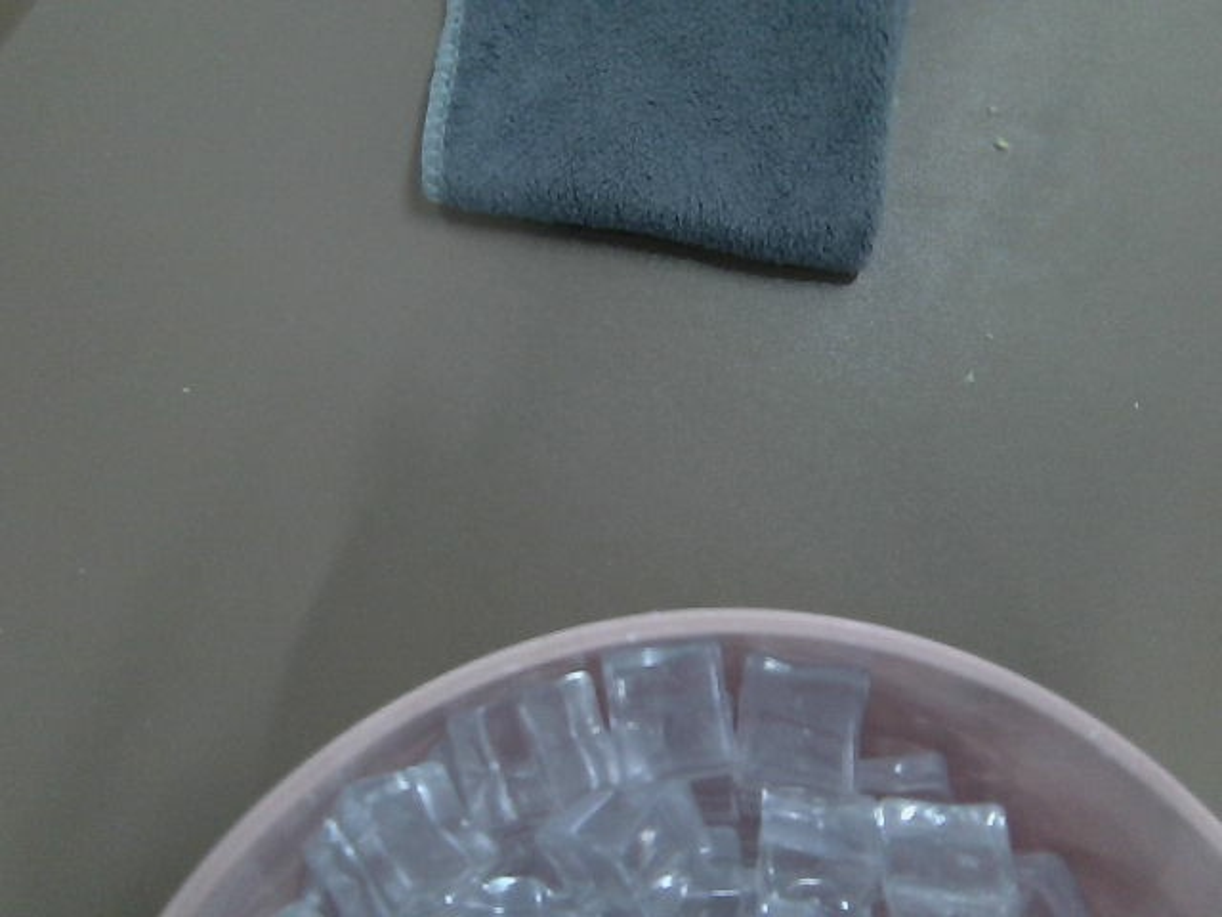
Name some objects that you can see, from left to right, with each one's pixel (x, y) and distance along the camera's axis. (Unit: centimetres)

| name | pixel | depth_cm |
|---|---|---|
| clear plastic cube | [403, 843] | 16.5 |
| clear plastic cube | [516, 761] | 17.0 |
| clear plastic cube | [640, 849] | 17.1 |
| clear plastic cube | [669, 703] | 17.3 |
| gray cloth | [749, 128] | 23.8 |
| clear plastic cube | [797, 725] | 17.6 |
| clear plastic cube | [816, 856] | 17.0 |
| clear plastic cube | [923, 774] | 18.5 |
| clear plastic cube | [940, 860] | 16.8 |
| pink bowl | [1137, 841] | 18.4 |

